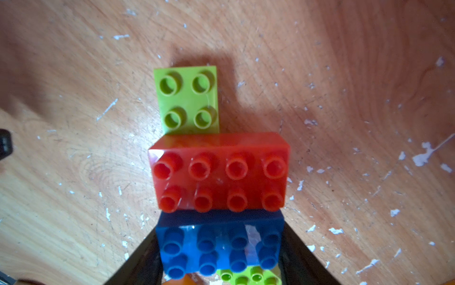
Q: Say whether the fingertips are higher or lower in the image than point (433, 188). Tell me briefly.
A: The fingertips are lower in the image.
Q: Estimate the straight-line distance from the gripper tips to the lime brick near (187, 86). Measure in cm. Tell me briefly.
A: Estimated at 7.9 centimetres.
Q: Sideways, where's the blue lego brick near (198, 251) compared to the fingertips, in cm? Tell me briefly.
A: I'd say 1.3 centimetres to the left.
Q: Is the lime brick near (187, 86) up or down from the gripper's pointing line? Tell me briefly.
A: Move the gripper up.
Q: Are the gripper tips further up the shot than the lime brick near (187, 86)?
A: No.
